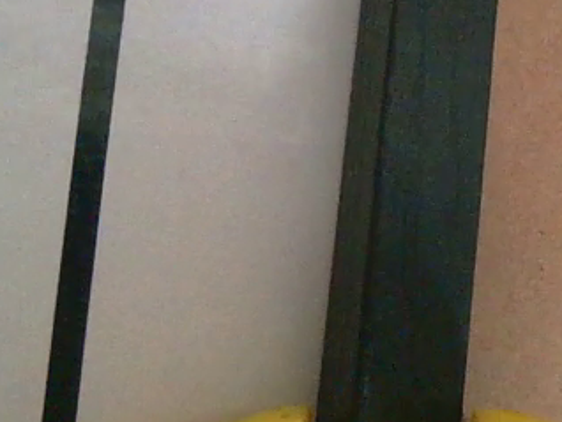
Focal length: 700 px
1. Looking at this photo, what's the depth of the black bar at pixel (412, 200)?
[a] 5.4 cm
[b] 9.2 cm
[b] 9.2 cm
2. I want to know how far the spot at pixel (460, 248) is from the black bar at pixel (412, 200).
1.0 cm
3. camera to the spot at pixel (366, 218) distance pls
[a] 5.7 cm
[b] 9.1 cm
[b] 9.1 cm
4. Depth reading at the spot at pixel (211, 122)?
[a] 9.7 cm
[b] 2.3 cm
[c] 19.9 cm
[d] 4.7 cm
[a] 9.7 cm
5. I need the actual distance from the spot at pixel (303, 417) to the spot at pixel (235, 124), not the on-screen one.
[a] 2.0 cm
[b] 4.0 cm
[b] 4.0 cm
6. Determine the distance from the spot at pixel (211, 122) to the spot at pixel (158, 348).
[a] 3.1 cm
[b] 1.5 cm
[a] 3.1 cm
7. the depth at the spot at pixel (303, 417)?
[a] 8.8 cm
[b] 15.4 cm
[a] 8.8 cm
